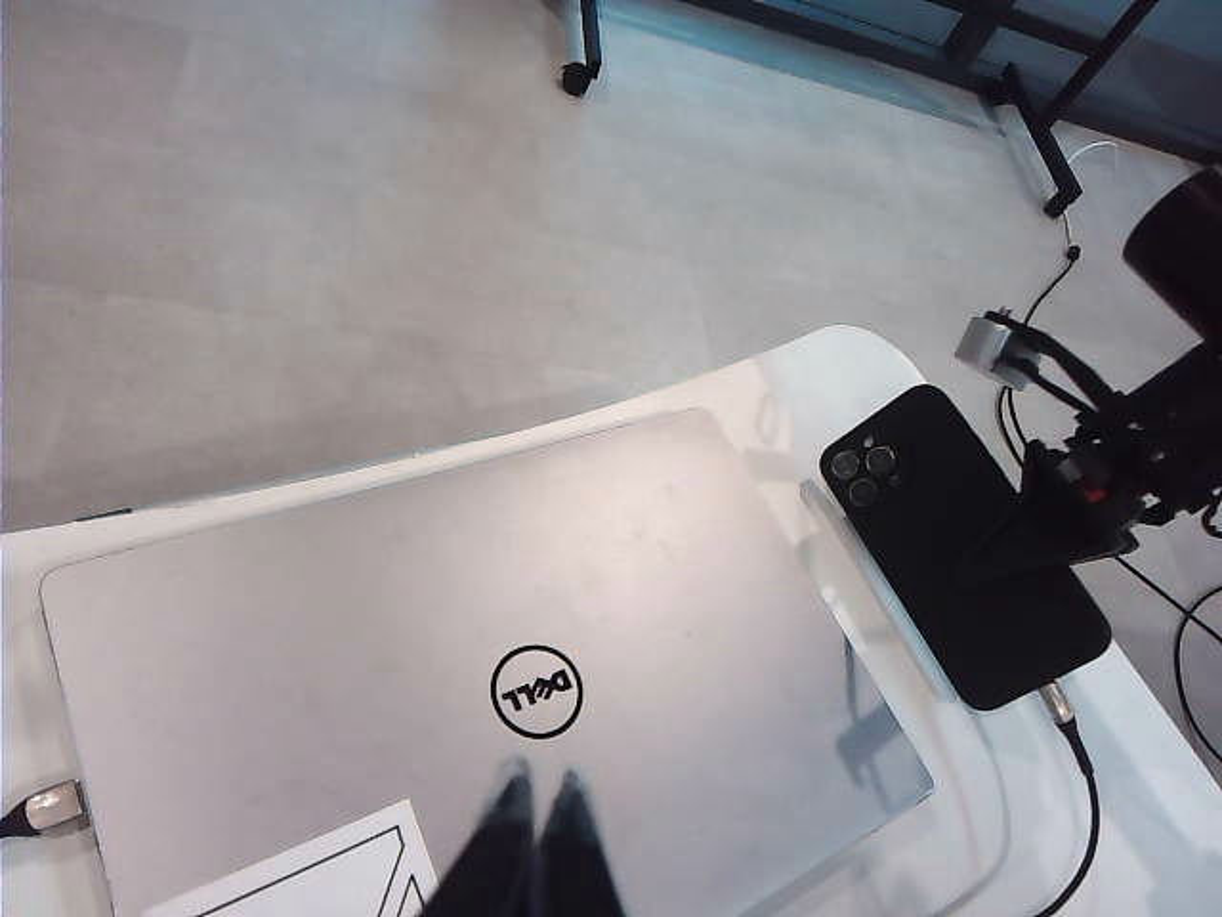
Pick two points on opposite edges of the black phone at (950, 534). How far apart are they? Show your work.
Physical size ≈ 16.2 cm
Endpoints: (872, 417), (1048, 680)
Size in the image = √((1048 − 872)² + (680 − 417)²) = 316 px
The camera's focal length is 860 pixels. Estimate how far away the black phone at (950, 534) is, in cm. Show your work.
Distance from the camera = focal length × physical size ÷ size in the image = 860 × 16.2 ÷ 316 = 44.1 cm
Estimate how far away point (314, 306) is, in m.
1.324
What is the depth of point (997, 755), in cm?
45.4
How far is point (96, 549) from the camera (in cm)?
35.2
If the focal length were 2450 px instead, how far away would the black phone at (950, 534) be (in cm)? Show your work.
Distance from the camera = focal length × physical size ÷ size in the image = 2450 × 16.2 ÷ 316 = 125.6 cm
